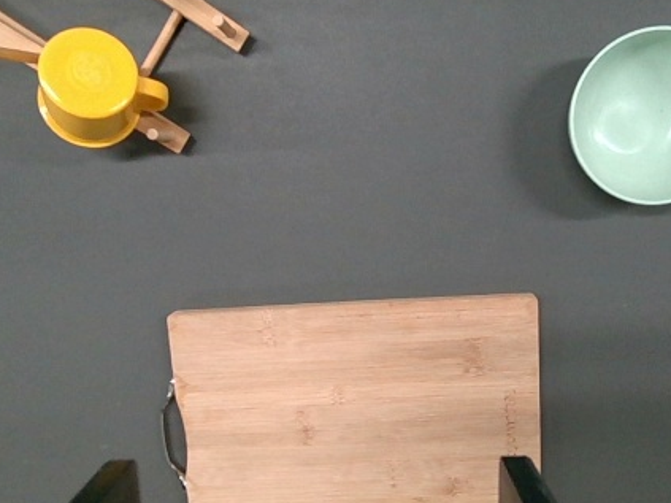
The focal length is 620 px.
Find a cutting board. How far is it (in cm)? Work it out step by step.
Position in the image: (352, 426)
Opposite edges: (186, 435), (538, 418)
Size in pixels = √((538 − 186)² + (435 − 418)²) = 352 px
Real size ≈ 32.3 cm
Distance = focal length × real size ÷ size in pixels = 620 × 32.3 ÷ 352 = 56.9 cm
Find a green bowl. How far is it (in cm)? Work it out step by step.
Position in the image: (660, 99)
Opposite edges: (658, 27), (658, 203)
Size in pixels = 203 − 27 = 176 px
Real size ≈ 13.5 cm
Distance = focal length × real size ÷ size in pixels = 620 × 13.5 ÷ 176 = 47.6 cm
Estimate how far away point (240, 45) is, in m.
0.512
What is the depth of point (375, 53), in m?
0.523
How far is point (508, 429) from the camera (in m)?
0.554
